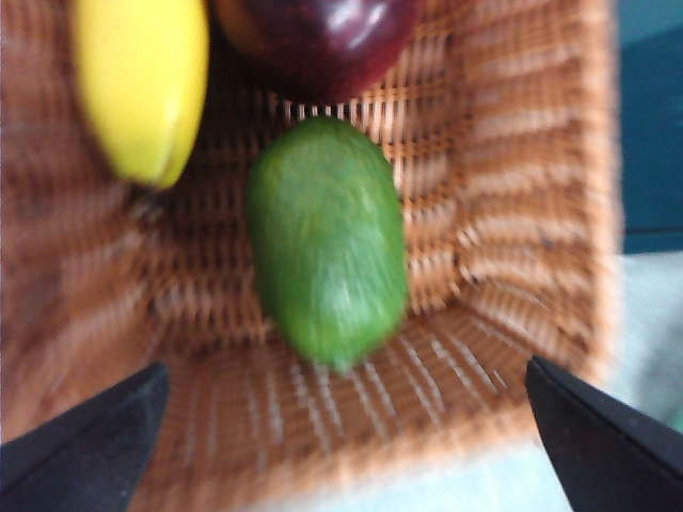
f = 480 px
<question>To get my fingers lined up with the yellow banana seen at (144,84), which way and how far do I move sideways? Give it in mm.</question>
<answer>64 mm left</answer>
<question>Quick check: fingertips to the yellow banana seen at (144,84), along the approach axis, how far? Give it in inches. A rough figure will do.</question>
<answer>about 2 in</answer>
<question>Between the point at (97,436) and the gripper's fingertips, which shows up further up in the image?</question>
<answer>the gripper's fingertips</answer>
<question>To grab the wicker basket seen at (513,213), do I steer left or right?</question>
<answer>right</answer>
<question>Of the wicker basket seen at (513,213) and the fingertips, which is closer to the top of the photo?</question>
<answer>the wicker basket seen at (513,213)</answer>
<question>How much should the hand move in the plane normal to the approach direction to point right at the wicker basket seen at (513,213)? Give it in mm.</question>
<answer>63 mm right, 20 mm up</answer>
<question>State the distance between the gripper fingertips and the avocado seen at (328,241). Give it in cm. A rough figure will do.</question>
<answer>about 5 cm</answer>
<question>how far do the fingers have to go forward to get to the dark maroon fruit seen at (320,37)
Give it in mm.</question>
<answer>about 56 mm</answer>
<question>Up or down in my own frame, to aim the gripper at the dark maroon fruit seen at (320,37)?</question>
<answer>up</answer>
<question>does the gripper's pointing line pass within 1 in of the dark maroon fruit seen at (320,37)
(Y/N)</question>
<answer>N</answer>
